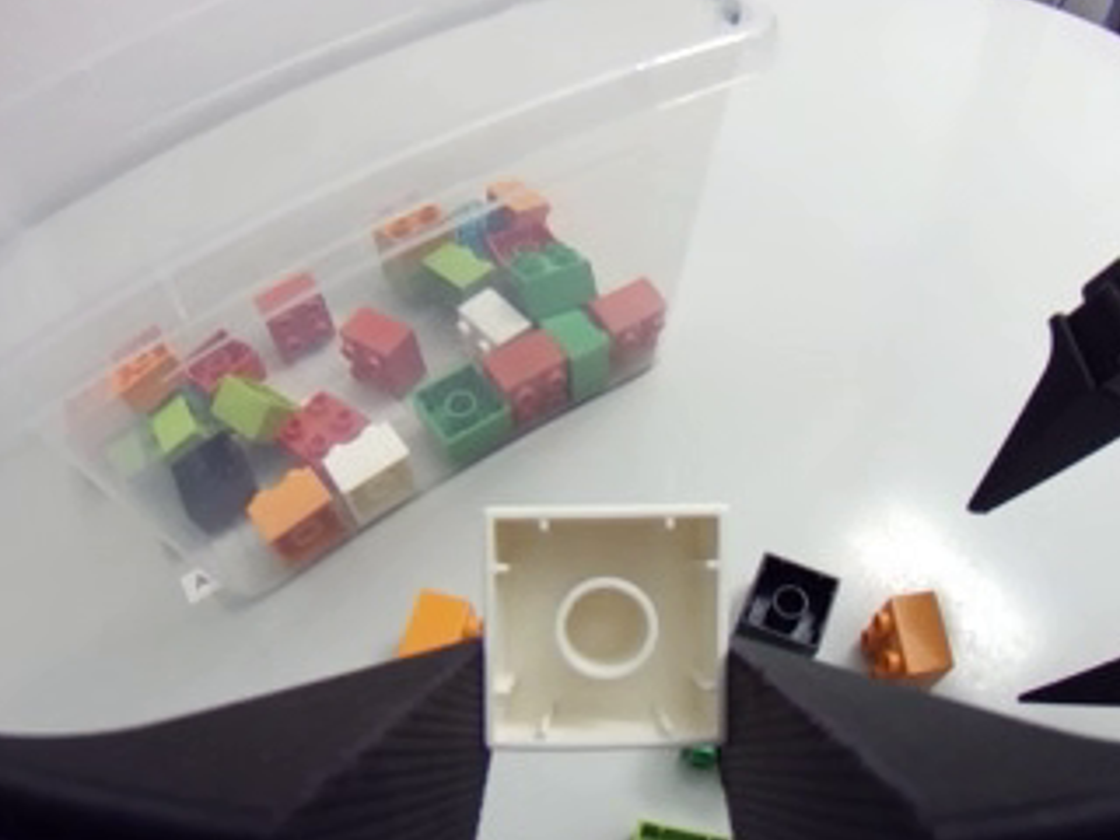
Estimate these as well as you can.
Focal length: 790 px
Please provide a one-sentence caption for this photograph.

A gripper holds a toy brick above a white table, near a translucent bin of colourful bricks.

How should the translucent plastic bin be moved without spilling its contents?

Keep it level and lift it steadily.

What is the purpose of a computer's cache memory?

Cache memory stores frequently used data so that the processor can access it more quickly.

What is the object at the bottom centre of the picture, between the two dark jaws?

It is a white toy brick with its hollow underside facing the camera.

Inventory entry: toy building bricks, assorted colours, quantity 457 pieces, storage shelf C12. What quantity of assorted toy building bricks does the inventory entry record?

457 pieces

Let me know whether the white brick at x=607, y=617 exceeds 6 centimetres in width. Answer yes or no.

No

